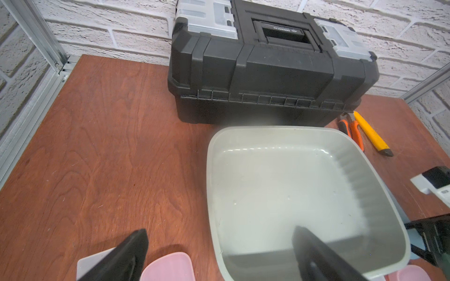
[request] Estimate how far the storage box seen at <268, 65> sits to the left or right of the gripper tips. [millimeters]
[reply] 77 mm to the right to line up with the storage box seen at <268, 65>.
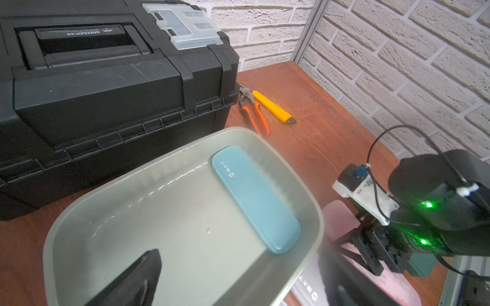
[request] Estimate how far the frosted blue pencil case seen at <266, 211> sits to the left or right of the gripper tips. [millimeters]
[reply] 47 mm to the right to line up with the frosted blue pencil case seen at <266, 211>.
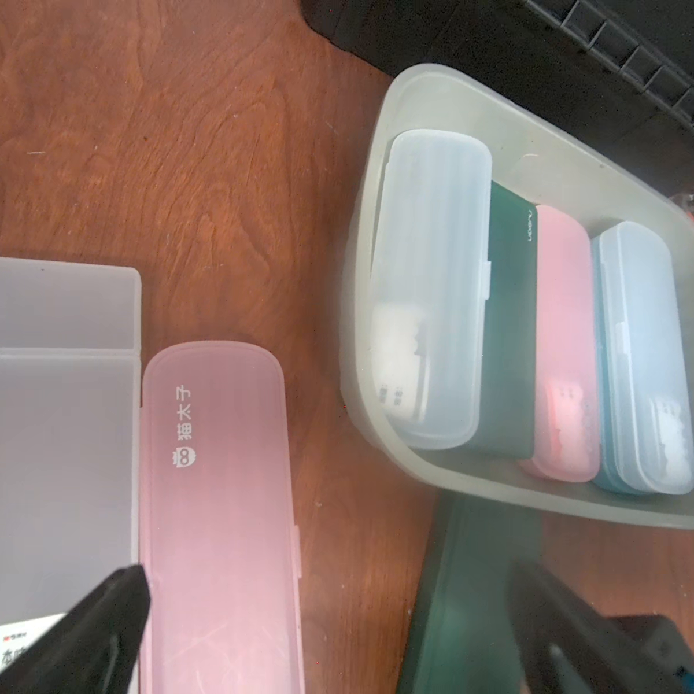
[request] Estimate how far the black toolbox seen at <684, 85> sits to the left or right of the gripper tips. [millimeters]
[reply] 256 mm to the right to line up with the black toolbox seen at <684, 85>.
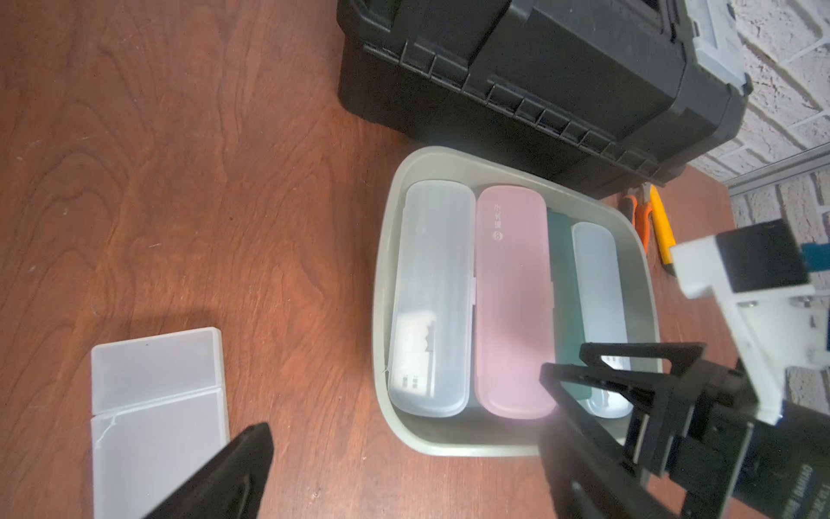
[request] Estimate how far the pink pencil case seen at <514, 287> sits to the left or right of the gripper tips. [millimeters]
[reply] 109 mm to the right to line up with the pink pencil case seen at <514, 287>.
